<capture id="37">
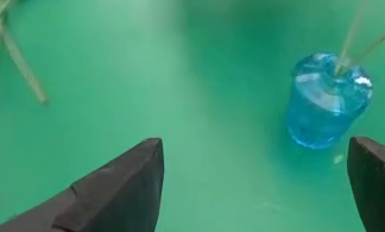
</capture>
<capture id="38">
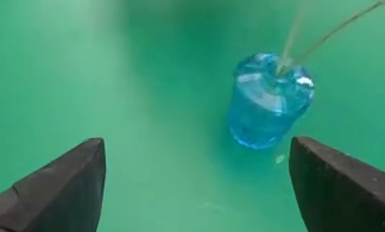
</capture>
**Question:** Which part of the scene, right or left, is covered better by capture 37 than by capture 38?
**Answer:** left

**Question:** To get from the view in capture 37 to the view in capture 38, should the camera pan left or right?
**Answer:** right

